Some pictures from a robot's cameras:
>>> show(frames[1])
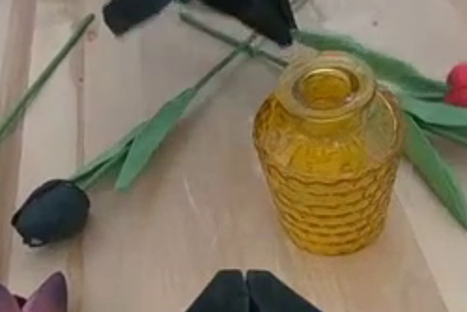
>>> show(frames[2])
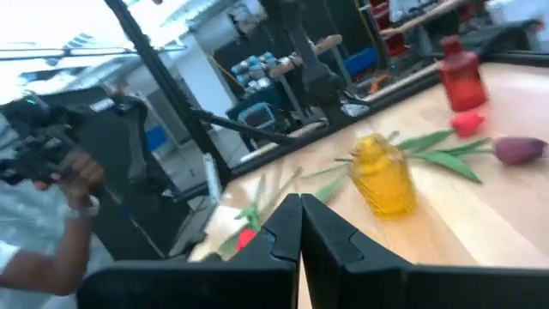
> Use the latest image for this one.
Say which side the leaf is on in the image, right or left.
right
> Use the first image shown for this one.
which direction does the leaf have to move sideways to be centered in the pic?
right
